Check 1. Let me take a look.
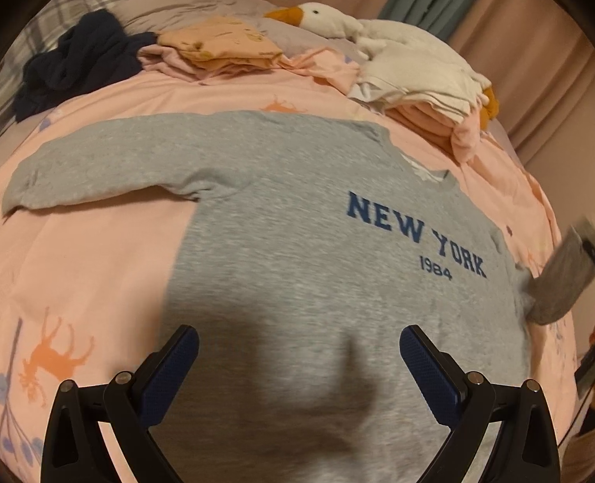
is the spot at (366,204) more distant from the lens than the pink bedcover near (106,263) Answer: yes
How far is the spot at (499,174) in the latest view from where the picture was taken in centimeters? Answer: The camera is separated from the spot at (499,174) in the latest view by 43.3 cm.
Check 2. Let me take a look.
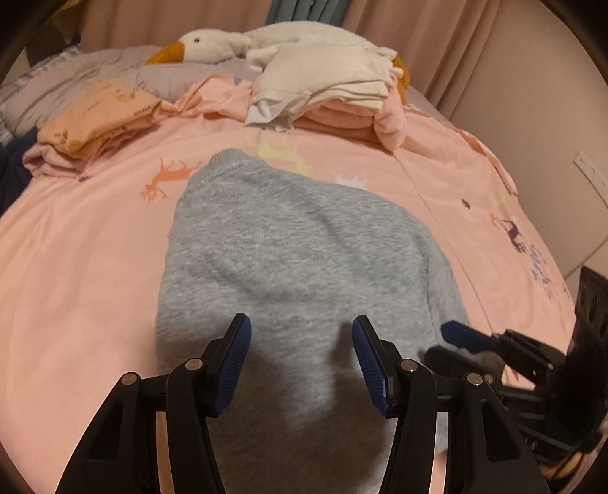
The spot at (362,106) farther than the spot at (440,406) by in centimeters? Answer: The camera's distance to the spot at (362,106) is greater than its distance to the spot at (440,406) by 24.1 cm.
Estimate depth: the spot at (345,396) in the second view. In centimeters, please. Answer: The depth of the spot at (345,396) in the second view is 10.7 cm.
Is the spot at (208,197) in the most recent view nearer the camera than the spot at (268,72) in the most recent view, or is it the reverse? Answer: Of the spot at (208,197) in the most recent view and the spot at (268,72) in the most recent view, the shallower in depth is the spot at (208,197) in the most recent view.
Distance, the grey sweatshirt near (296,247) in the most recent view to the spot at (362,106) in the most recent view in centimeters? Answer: The straight-line distance between the grey sweatshirt near (296,247) in the most recent view and the spot at (362,106) in the most recent view is 30.7 cm.
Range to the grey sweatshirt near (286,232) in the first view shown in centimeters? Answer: Along the camera's viewing axis, the grey sweatshirt near (286,232) in the first view shown is 18.0 cm out.
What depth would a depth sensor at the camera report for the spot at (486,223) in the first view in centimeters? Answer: Along the camera's viewing axis, the spot at (486,223) in the first view is 32.2 cm out.
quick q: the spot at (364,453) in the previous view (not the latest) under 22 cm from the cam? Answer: yes
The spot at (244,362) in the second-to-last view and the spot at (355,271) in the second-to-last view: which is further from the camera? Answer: Depth comparison of the spot at (244,362) in the second-to-last view and the spot at (355,271) in the second-to-last view: the farther is the spot at (355,271) in the second-to-last view.
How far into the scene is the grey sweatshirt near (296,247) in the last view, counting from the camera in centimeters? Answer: The camera is separated from the grey sweatshirt near (296,247) in the last view by 13.3 cm.
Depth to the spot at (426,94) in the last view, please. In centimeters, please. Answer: The z-distance from the camera to the spot at (426,94) in the last view is 105.3 cm.
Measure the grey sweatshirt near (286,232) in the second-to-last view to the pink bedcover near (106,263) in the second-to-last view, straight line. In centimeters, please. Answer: Going straight from the grey sweatshirt near (286,232) in the second-to-last view to the pink bedcover near (106,263) in the second-to-last view covers 13.7 cm.
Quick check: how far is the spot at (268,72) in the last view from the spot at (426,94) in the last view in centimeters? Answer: The actual distance between the spot at (268,72) in the last view and the spot at (426,94) in the last view is close to 133.2 cm.
